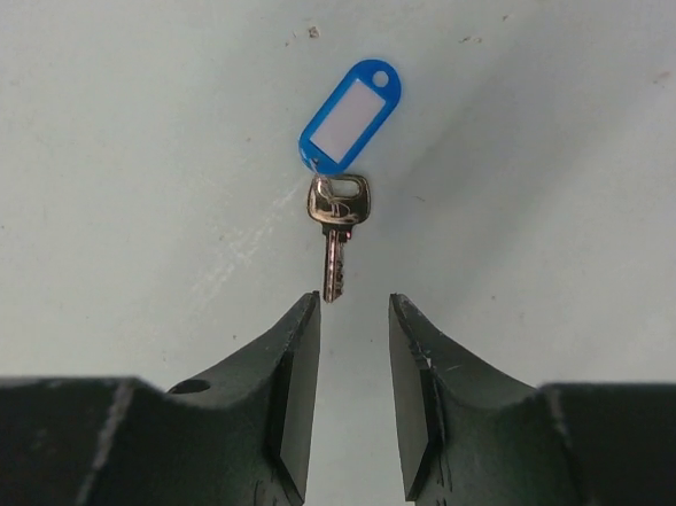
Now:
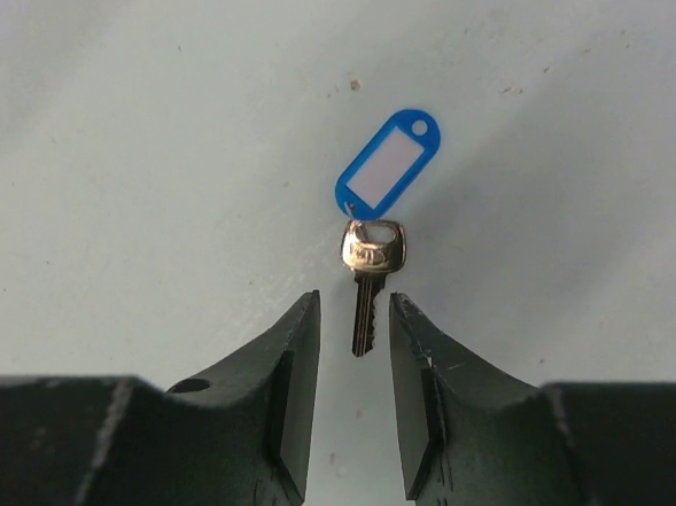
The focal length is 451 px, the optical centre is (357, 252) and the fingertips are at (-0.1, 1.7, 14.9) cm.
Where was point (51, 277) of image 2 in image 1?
[9, 241]
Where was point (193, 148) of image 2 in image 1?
[145, 102]
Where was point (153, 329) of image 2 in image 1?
[125, 289]
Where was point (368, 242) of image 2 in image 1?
[334, 196]
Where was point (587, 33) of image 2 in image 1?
out of view
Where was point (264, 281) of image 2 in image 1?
[234, 236]
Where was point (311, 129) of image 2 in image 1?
[270, 80]
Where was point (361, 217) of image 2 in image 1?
[326, 172]
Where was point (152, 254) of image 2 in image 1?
[115, 214]
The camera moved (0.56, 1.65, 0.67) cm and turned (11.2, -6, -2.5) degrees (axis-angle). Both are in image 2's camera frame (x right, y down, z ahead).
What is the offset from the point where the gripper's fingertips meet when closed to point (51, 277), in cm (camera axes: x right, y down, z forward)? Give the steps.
Same point in image 1: (9, 241)
Lens distortion: small
Corrected for the turn = (9, 241) rotated by (-11.2, 6, 2.5) degrees = (75, 314)
Parallax in y = 314 - 277 = 37 px
Pixels from centre = 314 - 252 = 62 px
Depth = (focal length · move down - pixels from centre · move ahead) / parallax = (451 · 1.65 - 62 · 0.67) / 37 = (744.15 - 41.54) / 37 = 702.61 / 37 = 19.0 cm
Right of the camera ≈ -13.1 cm
Down from the camera ≈ 1.0 cm
From the fingertips = (right, down, depth) - fingertips = (-13.1, 1.0, 19.0) - (-0.1, 1.7, 14.9) = (-13.0, -0.7, 4.1) cm
Would the fingertips close on that exact spot? no
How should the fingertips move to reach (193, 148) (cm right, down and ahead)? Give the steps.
Same point in image 1: (145, 102)
Lens distortion: small
Corrected for the turn = (145, 102) rotated by (-11.2, 6, 2.5) degrees = (212, 192)
Parallax in y = 192 - 148 = 44 px
Pixels from centre = 192 - 252 = -60 px
Depth = (focal length · move down - pixels from centre · move ahead) / parallax = (451 · 1.65 - (-60) · 0.67) / 44 = (744.15 - (-40.2)) / 44 = 784.35 / 44 = 17.8 cm
Right of the camera = (x - centre x) · depth / focal length = (193 - 357) · 17.8 / 451 = -6.5 cm
Down from the camera = (y - centre y) · depth / focal length = (148 - 252) · 17.8 / 451 = -4.1 cm
From the fingertips = (right, down, depth) - fingertips = (-6.5, -4.1, 17.8) - (-0.1, 1.7, 14.9) = (-6.4, -5.8, 2.9) cm
Would the fingertips close on that exact spot? no
